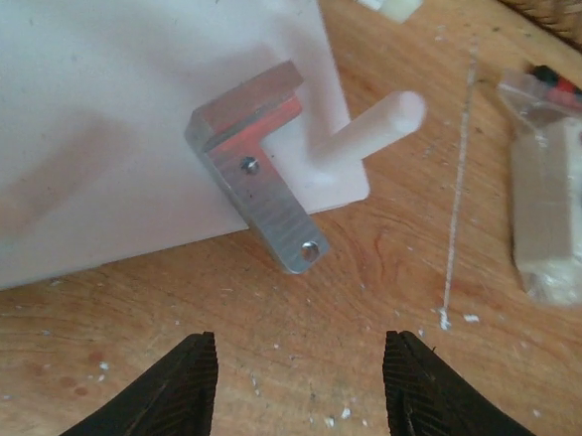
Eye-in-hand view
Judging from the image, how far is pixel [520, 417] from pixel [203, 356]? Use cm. 20.5 cm
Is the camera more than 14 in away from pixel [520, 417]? no
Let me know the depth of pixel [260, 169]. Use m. 0.146 m
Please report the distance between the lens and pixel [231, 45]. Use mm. 159 mm
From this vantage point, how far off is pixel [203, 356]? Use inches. 3.4 in
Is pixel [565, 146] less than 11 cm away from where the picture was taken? no
